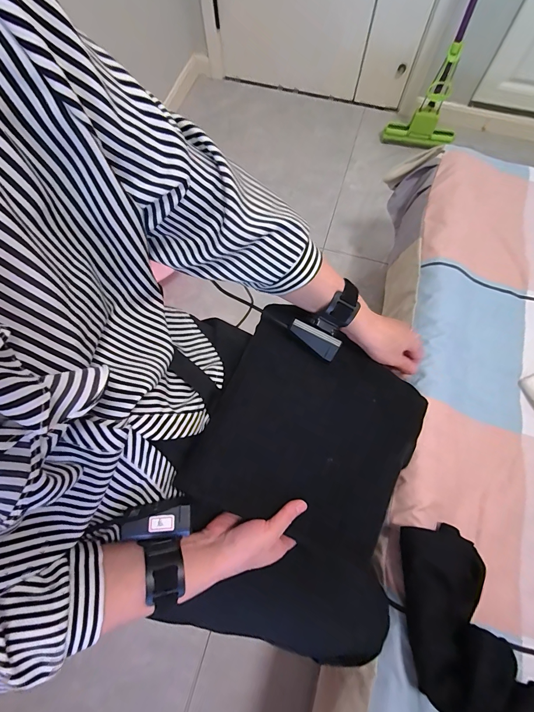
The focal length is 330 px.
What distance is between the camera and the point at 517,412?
624mm

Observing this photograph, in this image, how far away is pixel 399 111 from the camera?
1.432 m

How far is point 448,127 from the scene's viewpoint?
141.0 centimetres

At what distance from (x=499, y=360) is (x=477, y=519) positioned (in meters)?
0.301

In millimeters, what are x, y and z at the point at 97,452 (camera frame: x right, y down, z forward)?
(-143, 81, 274)

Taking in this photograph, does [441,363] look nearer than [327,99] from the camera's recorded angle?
Yes

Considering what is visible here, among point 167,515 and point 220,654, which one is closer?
point 167,515

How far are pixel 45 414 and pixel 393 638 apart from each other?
0.560 metres

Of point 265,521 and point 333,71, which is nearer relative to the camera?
point 265,521

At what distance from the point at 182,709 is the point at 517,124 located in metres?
2.270

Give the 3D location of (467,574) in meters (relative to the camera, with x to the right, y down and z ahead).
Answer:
(0.287, 0.314, 0.466)

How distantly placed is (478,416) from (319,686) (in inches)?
21.75

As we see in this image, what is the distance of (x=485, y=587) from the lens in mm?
497

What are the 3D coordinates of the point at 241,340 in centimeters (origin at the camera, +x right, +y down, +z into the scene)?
(-3.8, -2.2, 47.2)

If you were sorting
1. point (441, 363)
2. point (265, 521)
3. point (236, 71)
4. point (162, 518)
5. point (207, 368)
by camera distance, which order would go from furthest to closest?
1. point (236, 71)
2. point (441, 363)
3. point (207, 368)
4. point (265, 521)
5. point (162, 518)

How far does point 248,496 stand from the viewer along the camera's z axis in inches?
15.03

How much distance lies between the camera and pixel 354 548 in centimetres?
36.8

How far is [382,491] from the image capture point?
15.32 inches

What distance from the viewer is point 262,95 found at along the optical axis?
1504mm

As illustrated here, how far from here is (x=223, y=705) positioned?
0.749 metres

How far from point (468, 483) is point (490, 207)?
56.1cm

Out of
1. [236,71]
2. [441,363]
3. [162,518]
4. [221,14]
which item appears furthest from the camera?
[236,71]

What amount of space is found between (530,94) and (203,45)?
1.361 meters
